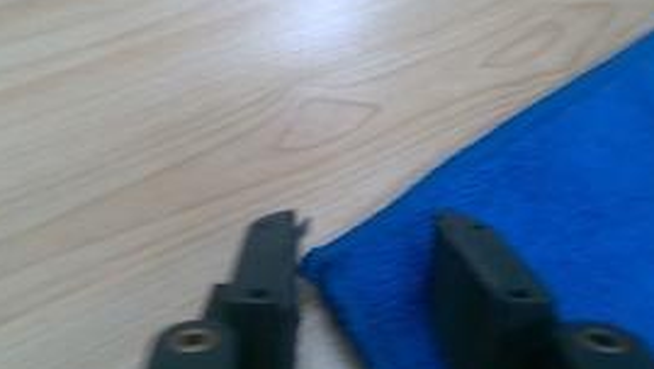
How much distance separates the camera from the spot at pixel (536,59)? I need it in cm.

about 16.4 cm

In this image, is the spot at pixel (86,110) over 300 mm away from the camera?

no

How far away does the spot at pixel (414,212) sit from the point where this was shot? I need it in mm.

about 108 mm

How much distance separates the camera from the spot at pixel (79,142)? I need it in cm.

about 13.0 cm

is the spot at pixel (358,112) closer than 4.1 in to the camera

no

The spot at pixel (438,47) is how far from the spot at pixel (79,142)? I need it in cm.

about 10.5 cm

